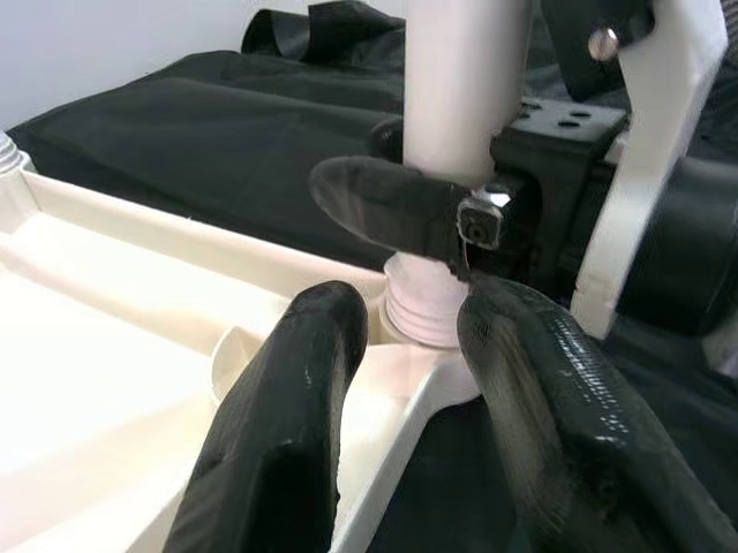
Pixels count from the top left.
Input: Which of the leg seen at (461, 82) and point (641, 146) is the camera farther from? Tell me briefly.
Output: Farther: the leg seen at (461, 82)
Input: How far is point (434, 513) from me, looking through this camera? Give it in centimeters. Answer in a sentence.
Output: That's 16.8cm.
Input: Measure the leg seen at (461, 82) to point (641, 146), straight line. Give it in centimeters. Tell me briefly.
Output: Approximately 5.0cm.
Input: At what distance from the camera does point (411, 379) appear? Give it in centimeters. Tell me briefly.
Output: Around 18.1cm.
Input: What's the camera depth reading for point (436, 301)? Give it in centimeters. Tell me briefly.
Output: Approximately 16.9cm.
